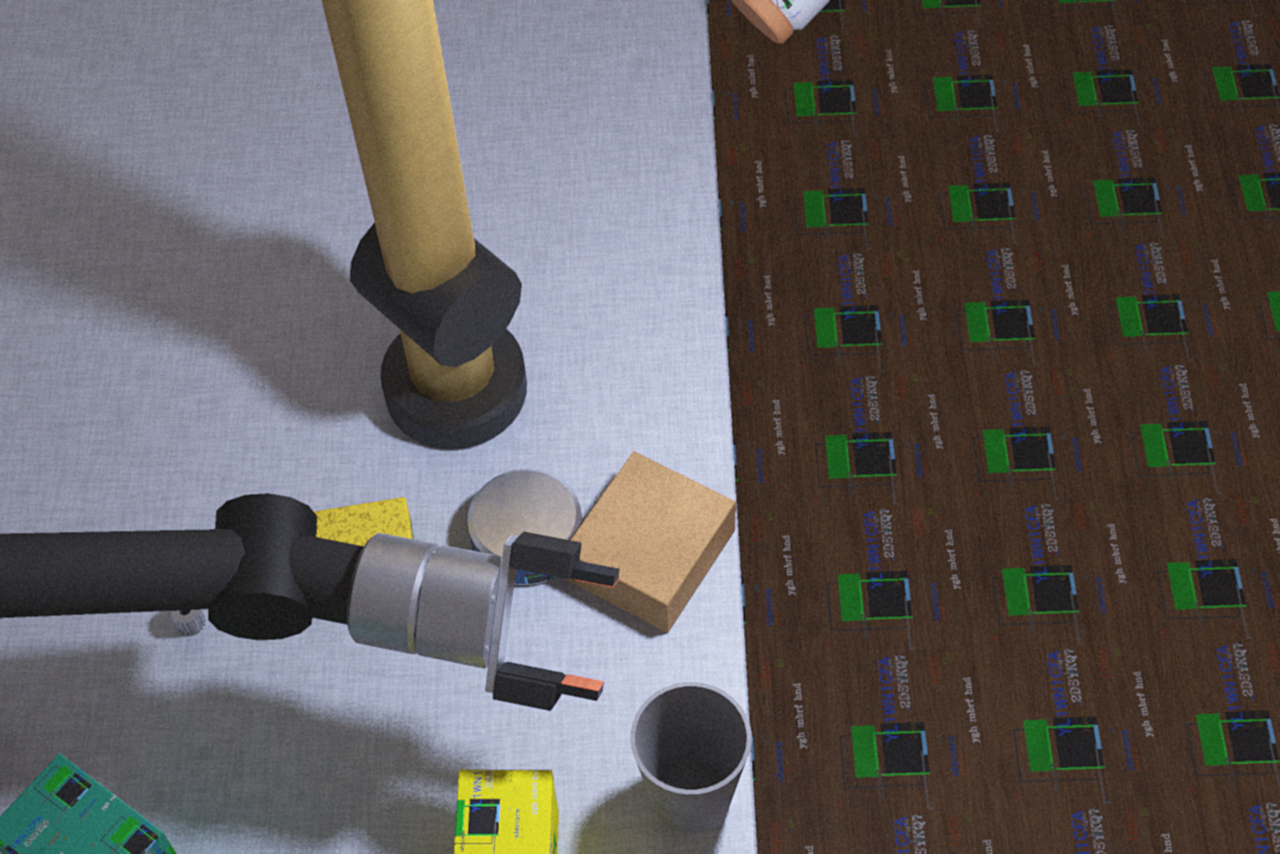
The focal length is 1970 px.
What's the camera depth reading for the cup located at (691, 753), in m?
1.38 m.
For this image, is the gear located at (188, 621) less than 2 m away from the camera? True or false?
True.
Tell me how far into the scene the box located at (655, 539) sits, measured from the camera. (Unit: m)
1.43 m.
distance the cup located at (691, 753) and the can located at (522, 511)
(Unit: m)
0.22 m.
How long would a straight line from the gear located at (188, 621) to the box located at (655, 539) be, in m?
0.35 m.
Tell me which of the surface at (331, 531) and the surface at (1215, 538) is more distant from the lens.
The surface at (1215, 538).
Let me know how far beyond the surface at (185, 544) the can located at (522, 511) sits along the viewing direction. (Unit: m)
0.21 m.
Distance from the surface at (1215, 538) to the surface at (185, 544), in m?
1.50 m.
